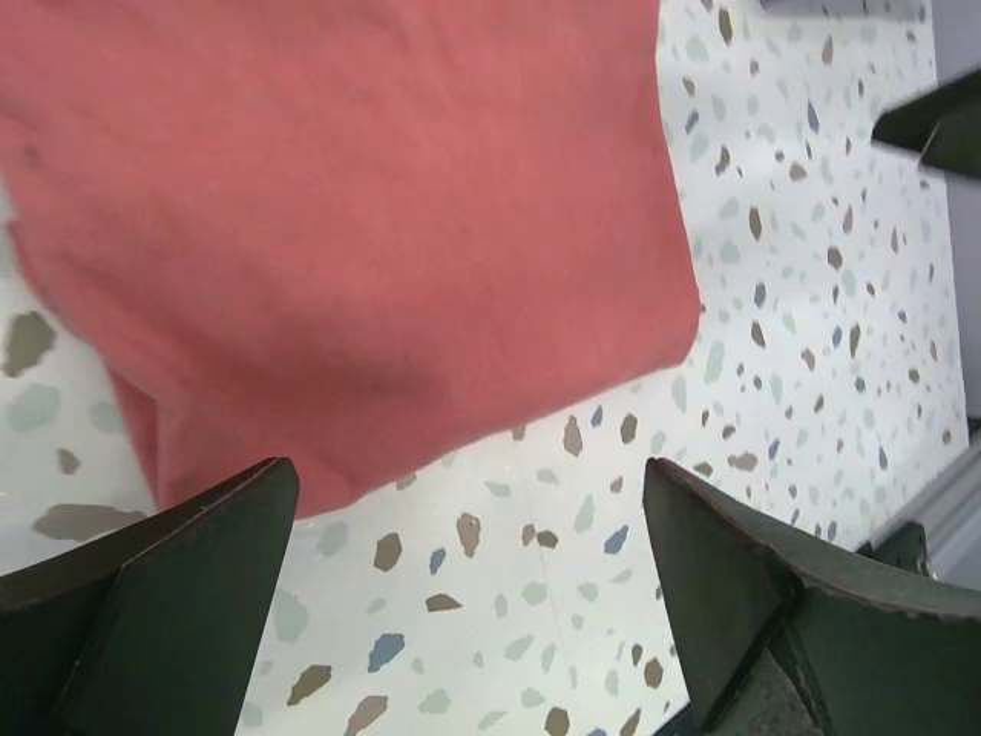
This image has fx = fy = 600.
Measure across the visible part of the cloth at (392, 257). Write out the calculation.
Real span: about 26.8 cm
Endpoints: (19, 257), (688, 257)
Apparent span = 688 - 19 = 669 px
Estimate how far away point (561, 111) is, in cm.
25.0
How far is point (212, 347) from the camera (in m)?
0.18
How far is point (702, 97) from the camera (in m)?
0.35
